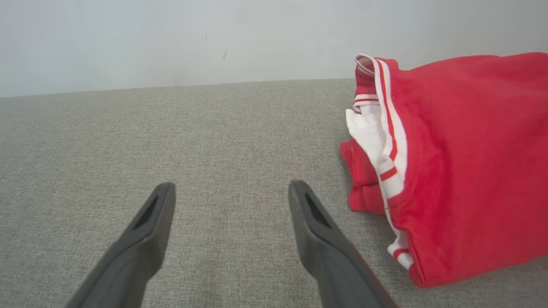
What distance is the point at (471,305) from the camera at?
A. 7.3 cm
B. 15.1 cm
B
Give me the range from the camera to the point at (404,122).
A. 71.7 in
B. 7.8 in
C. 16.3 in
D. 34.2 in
B
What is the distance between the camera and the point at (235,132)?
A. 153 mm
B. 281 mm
B
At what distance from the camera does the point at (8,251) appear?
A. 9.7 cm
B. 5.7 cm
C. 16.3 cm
C
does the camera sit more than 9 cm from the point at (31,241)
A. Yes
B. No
A
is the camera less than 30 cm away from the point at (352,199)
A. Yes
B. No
A
